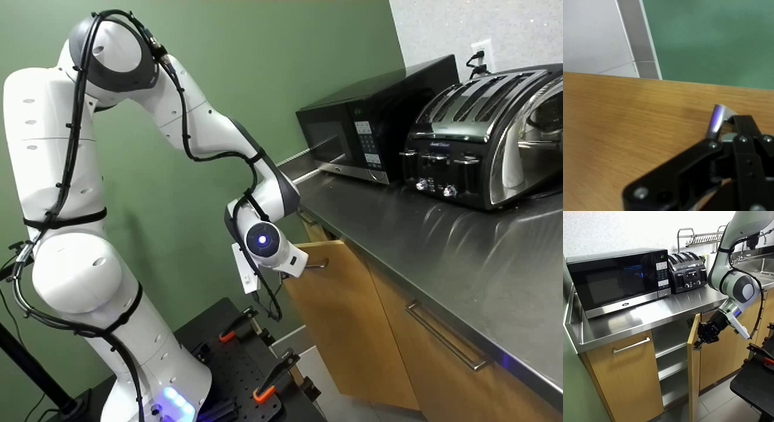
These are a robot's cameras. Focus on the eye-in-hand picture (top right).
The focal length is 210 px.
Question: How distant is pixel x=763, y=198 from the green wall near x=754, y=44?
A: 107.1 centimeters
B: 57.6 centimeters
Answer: B

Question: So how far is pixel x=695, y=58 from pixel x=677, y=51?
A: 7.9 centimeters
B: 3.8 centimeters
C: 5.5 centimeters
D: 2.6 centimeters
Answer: A

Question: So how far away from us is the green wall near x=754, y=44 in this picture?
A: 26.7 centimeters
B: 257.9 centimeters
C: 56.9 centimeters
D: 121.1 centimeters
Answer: C

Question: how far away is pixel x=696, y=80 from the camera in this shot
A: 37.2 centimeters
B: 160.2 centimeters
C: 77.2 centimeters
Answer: C

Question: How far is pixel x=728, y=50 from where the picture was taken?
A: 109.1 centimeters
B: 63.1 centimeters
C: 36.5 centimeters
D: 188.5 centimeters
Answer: B

